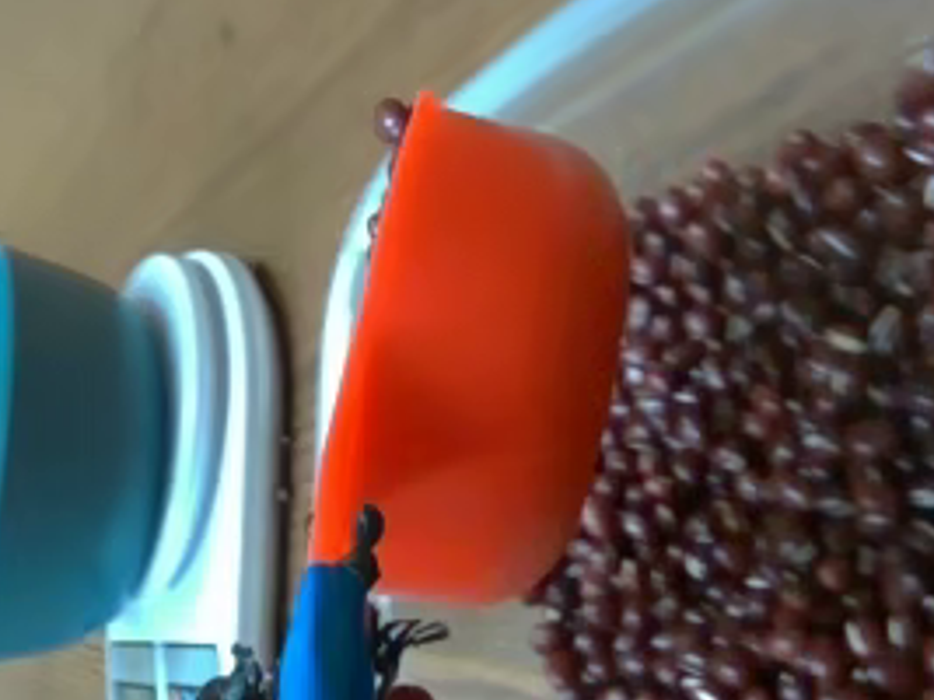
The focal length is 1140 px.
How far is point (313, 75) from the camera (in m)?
0.457
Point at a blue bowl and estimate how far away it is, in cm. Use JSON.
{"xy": [57, 386], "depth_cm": 38.6}
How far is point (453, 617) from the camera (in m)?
0.305
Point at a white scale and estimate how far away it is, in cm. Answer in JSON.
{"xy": [204, 603], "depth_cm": 41.0}
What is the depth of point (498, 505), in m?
0.127
